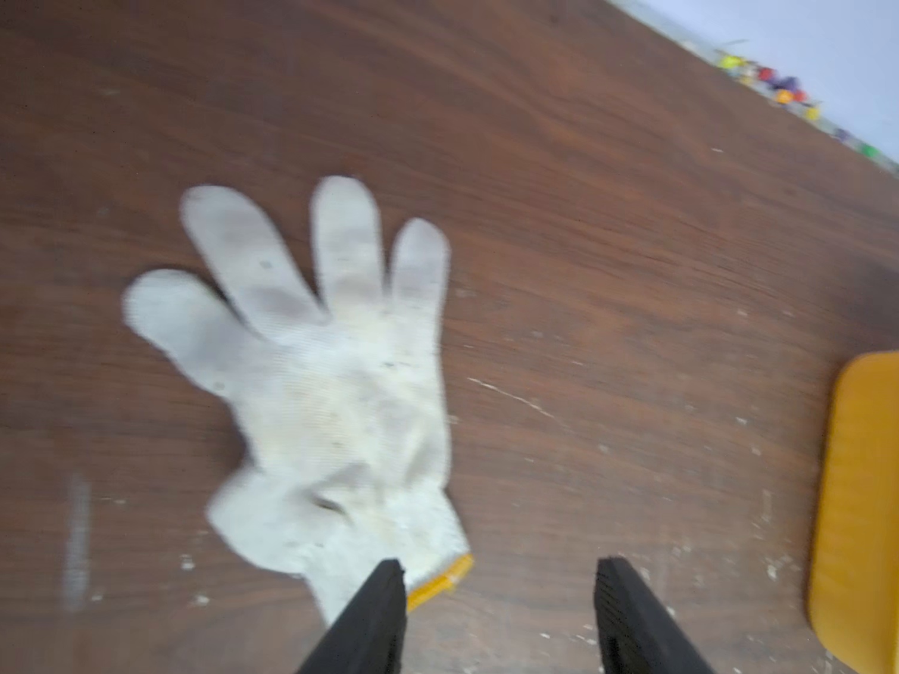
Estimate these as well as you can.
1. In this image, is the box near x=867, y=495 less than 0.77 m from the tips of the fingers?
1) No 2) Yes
2)
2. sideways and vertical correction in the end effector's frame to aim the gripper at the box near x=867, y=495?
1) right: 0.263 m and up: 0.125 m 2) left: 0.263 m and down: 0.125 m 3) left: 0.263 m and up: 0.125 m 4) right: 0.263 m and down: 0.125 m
4)
